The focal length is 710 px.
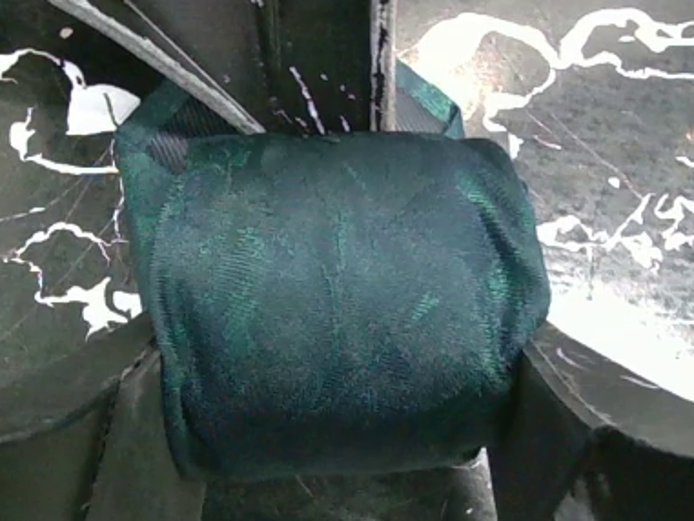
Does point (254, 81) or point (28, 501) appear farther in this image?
point (254, 81)

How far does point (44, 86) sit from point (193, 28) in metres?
0.063

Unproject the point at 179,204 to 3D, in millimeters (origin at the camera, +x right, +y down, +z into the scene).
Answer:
(-26, -9, 109)

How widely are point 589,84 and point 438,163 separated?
88 mm

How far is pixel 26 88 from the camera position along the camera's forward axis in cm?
16.8

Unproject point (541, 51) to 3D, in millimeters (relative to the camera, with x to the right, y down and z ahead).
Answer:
(50, -54, 178)

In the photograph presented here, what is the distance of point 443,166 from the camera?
0.358ft

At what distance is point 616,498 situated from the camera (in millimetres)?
70

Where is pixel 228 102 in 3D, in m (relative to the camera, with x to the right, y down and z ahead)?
(-0.023, -0.030, 0.136)

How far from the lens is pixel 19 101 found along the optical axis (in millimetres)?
168

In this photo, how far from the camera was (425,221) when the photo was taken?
10.3 centimetres

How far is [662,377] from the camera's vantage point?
0.165 metres

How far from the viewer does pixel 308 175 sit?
11.0 cm

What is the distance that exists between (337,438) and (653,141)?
118mm

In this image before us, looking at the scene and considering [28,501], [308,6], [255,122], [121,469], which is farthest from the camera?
[255,122]

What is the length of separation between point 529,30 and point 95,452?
0.486ft

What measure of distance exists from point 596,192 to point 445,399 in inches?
3.52

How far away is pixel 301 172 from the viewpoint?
0.111m

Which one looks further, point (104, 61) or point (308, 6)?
point (104, 61)

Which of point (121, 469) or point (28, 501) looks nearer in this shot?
point (28, 501)

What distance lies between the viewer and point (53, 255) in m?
0.162

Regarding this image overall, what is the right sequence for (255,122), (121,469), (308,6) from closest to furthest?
1. (121,469)
2. (308,6)
3. (255,122)

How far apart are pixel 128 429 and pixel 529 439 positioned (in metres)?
0.054
